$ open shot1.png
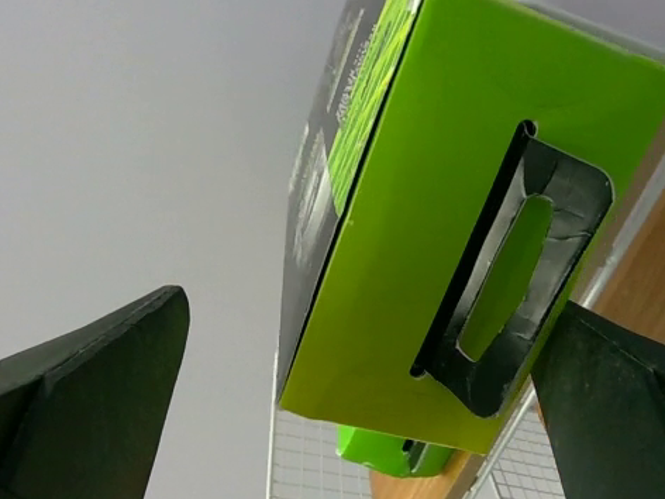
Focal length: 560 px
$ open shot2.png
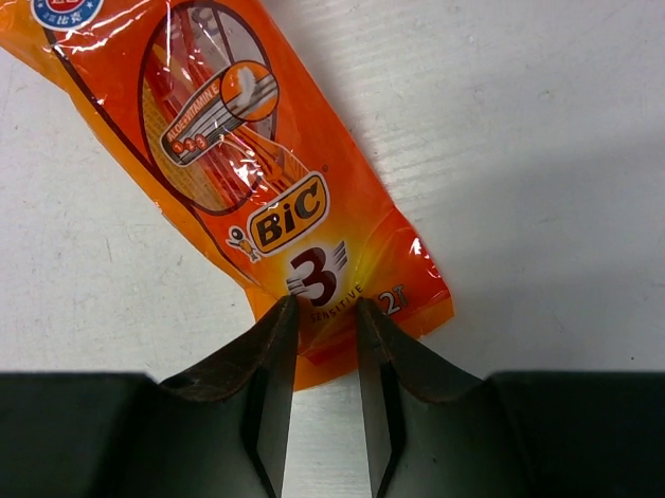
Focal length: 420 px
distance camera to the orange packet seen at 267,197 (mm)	130
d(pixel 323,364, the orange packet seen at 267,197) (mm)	65
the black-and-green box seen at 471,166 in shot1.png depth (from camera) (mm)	98
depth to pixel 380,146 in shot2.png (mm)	144
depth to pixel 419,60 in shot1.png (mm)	91
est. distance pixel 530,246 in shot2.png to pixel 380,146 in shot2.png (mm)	60
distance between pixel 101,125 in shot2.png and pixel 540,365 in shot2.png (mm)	158
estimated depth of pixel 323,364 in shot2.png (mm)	152
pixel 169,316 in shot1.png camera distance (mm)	140
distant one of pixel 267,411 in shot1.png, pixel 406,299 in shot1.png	pixel 267,411 in shot1.png
